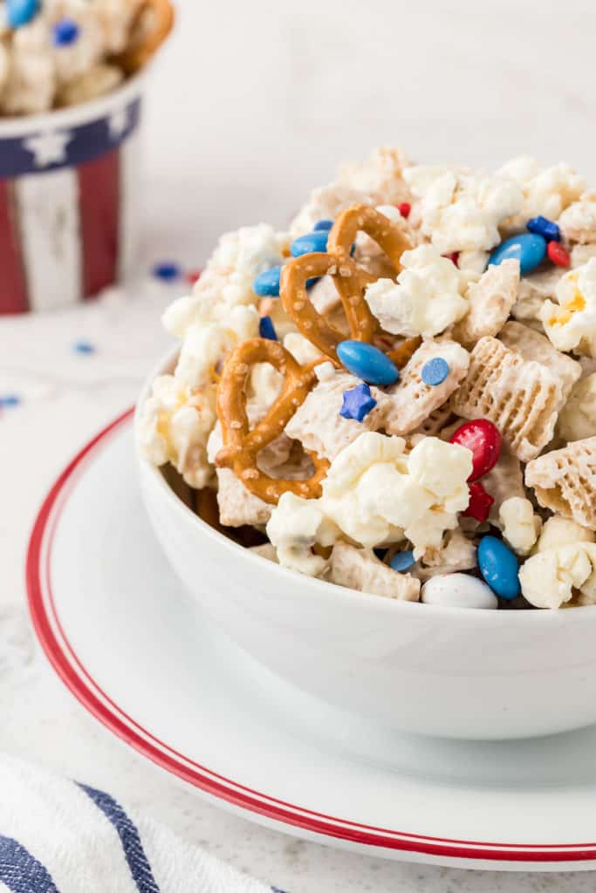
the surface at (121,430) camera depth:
54 cm
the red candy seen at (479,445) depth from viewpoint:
42 cm
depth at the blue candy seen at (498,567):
41 cm
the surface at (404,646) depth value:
41 cm
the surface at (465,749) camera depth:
44 cm
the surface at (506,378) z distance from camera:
42 cm
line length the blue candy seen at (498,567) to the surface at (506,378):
4 cm
